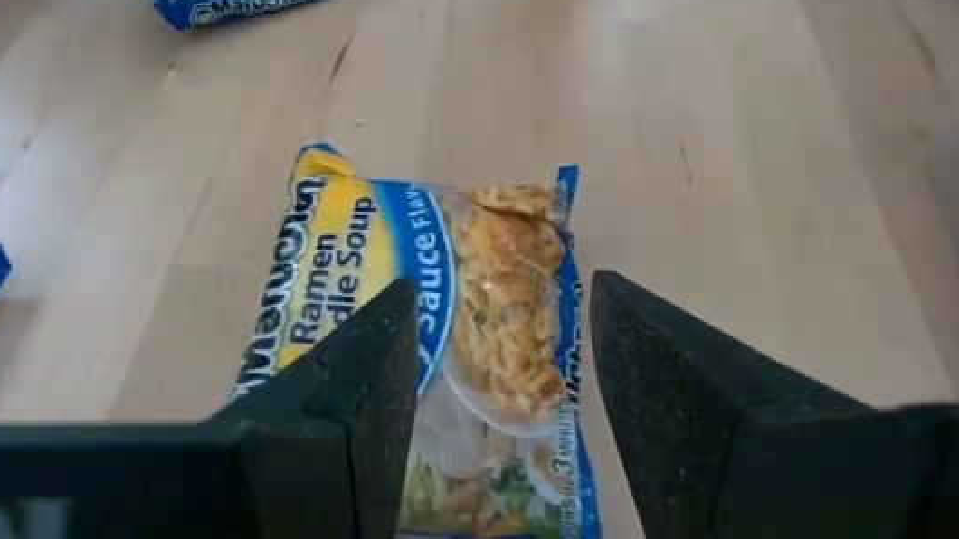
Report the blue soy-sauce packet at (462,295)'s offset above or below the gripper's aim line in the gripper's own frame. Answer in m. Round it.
down by 0.03

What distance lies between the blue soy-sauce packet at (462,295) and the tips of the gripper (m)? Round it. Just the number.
0.08

